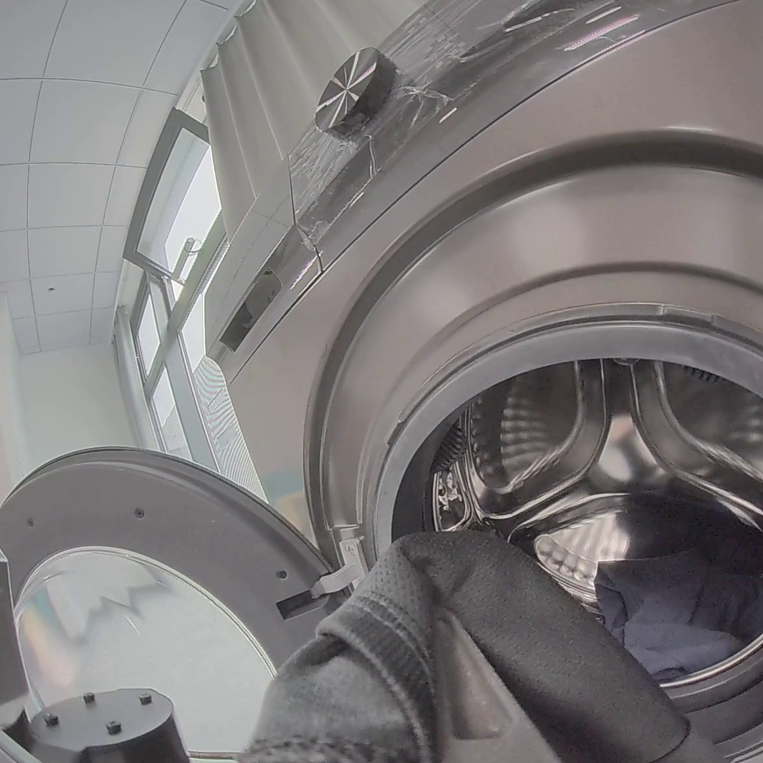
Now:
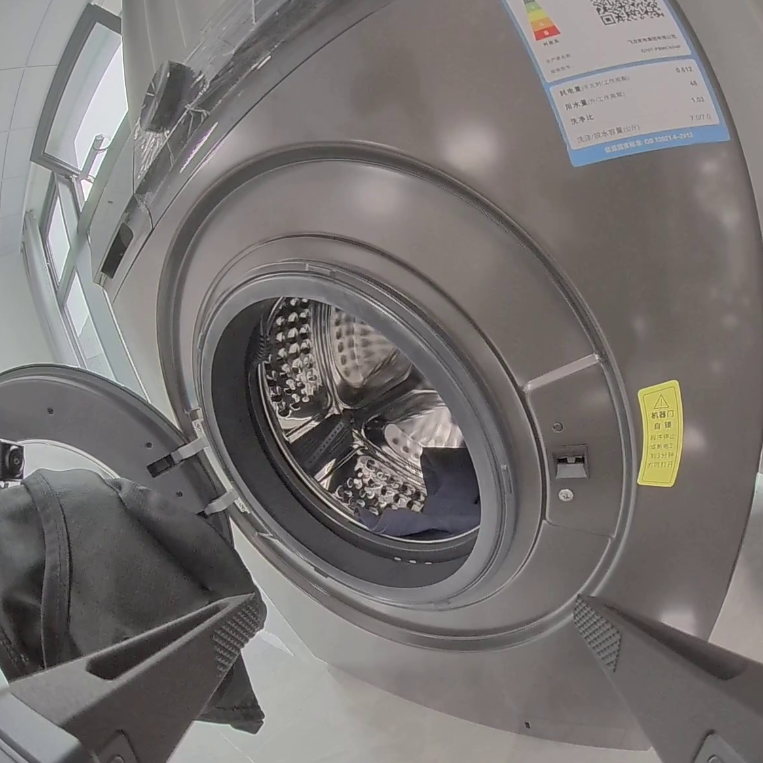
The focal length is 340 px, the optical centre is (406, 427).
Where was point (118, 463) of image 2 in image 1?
[235, 596]
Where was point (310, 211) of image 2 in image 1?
[654, 232]
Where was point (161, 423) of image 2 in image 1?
[298, 543]
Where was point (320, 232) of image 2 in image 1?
[670, 262]
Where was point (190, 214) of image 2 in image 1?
[403, 242]
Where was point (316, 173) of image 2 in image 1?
[667, 180]
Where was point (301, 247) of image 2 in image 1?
[633, 283]
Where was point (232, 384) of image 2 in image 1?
[414, 493]
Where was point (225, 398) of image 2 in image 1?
[405, 513]
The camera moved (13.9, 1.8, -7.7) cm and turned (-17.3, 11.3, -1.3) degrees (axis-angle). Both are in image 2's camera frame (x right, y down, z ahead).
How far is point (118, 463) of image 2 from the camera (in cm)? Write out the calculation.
In image 1: (235, 596)
Lens distortion: too large to triangulate
Depth by eye ≈ 31.2 cm
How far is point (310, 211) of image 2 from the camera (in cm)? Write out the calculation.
In image 1: (654, 232)
Lens distortion: too large to triangulate
Depth by eye ≈ 17.4 cm
